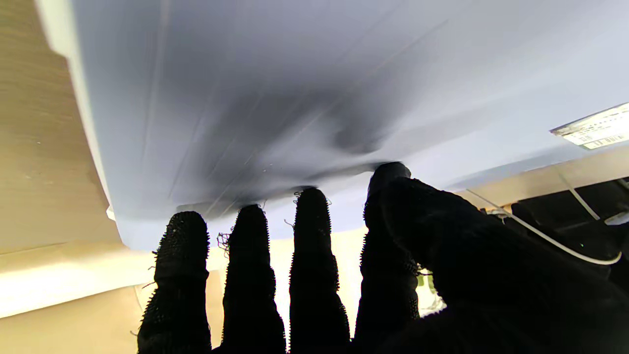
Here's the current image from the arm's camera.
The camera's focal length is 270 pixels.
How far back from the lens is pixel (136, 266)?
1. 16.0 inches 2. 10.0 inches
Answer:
1
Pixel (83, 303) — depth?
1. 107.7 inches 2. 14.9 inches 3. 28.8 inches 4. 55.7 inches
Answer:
2
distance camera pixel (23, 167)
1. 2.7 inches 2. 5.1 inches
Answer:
2
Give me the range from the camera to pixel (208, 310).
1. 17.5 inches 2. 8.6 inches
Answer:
1
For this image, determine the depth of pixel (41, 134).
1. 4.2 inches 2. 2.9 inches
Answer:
1
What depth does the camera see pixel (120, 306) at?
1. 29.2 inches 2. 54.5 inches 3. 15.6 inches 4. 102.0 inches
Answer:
3
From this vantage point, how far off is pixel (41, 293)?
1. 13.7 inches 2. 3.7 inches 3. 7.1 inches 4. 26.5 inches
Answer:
1
